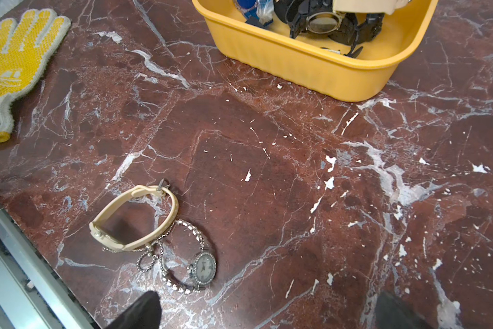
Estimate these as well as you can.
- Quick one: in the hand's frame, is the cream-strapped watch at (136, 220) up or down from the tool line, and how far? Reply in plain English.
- The gripper's vertical error to the cream-strapped watch at (136, 220), expressed in its own frame, is 58 mm down.
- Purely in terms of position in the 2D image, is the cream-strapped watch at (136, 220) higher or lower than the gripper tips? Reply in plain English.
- In the 2D image, the cream-strapped watch at (136, 220) appears higher than the gripper tips.
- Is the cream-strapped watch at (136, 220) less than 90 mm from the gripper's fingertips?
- No
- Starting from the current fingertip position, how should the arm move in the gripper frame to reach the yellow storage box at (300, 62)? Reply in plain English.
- Relative to the jaws and in their own frame, the yellow storage box at (300, 62) is 32 mm to the right, 77 mm up and 191 mm forward.
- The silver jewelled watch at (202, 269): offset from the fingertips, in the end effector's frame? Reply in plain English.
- Using the gripper's own axes, the move from the fingertips to the silver jewelled watch at (202, 269) is 56 mm to the left, 69 mm down and 77 mm forward.
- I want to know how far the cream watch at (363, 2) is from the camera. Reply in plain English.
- The scene depth at the cream watch at (363, 2) is 210 mm.
